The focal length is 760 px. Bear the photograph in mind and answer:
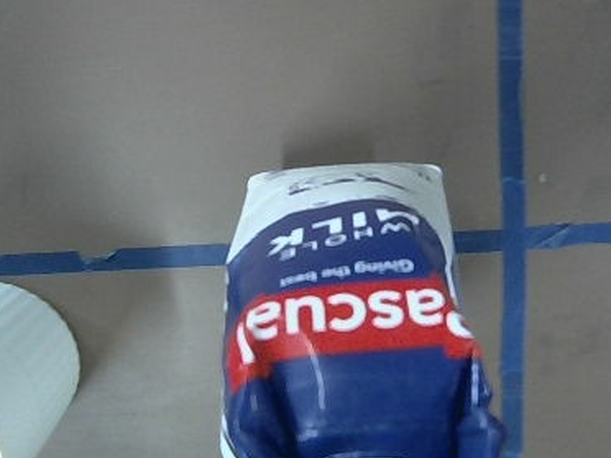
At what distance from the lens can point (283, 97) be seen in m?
0.321

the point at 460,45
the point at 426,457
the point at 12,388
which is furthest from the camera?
the point at 460,45

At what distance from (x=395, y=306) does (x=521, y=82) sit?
0.201 meters

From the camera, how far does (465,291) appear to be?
0.338m

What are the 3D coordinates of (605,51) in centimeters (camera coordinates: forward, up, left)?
(31.2, 7.2, -12.2)

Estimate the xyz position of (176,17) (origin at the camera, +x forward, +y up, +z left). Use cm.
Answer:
(31.5, 8.7, 5.3)

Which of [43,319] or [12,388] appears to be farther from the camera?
[43,319]

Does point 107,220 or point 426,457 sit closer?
point 426,457

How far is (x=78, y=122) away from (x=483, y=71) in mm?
172

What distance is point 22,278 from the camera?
34.5 centimetres

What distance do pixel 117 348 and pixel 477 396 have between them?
246 millimetres

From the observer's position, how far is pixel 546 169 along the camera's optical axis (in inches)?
12.74

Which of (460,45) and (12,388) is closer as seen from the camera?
(12,388)

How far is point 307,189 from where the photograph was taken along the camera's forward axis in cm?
20.5

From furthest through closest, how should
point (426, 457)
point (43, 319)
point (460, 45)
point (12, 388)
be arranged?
point (43, 319)
point (460, 45)
point (12, 388)
point (426, 457)

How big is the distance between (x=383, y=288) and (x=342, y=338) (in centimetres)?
1.4

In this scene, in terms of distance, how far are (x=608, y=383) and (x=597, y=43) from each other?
0.494 ft

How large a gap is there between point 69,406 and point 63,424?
0.41 inches

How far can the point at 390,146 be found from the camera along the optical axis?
324 millimetres

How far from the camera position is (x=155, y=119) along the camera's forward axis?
0.325m

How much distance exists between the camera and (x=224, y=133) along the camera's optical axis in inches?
12.80

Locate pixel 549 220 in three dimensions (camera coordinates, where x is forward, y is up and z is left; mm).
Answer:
(329, 4, -105)

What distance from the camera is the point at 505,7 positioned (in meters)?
0.309
